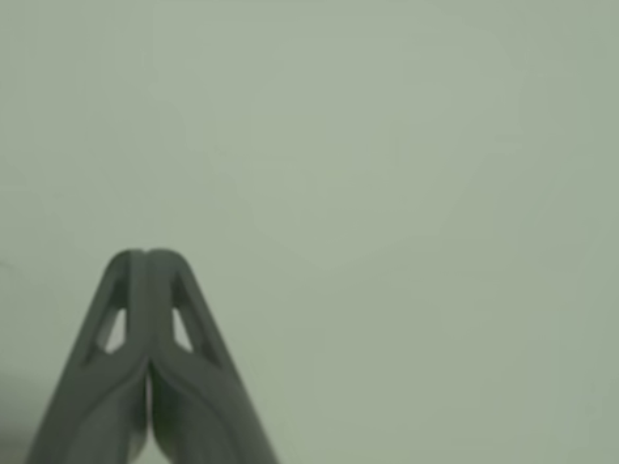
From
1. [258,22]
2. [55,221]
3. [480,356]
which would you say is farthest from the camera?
[480,356]

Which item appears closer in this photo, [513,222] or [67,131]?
[67,131]

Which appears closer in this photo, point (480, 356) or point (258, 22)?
point (258, 22)

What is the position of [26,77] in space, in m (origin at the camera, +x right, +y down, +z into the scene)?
(-0.239, -0.133, 0.507)

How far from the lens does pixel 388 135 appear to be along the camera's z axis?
1.860ft

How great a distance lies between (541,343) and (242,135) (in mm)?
377

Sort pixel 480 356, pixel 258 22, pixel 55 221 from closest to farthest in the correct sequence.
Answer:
pixel 258 22, pixel 55 221, pixel 480 356

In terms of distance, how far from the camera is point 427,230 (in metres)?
0.628

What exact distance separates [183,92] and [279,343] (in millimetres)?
306

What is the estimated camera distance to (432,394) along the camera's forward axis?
2.482 ft

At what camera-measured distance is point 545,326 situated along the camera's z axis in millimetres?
698

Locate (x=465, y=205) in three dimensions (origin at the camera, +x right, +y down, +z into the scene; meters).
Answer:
(0.136, -0.025, 0.613)

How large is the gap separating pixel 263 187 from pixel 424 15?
0.198 m

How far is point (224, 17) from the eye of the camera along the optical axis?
493 mm

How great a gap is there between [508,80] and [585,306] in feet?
0.846

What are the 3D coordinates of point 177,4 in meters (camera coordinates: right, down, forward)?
(-0.100, -0.180, 0.483)

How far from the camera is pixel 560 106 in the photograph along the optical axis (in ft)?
1.831

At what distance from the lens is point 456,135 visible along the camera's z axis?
0.571 metres

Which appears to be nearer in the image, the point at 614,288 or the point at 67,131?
the point at 67,131

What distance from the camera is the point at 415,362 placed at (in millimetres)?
728

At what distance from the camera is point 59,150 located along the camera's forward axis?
1.810 ft

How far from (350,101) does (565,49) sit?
0.164 metres

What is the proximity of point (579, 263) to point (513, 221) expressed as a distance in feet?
0.257
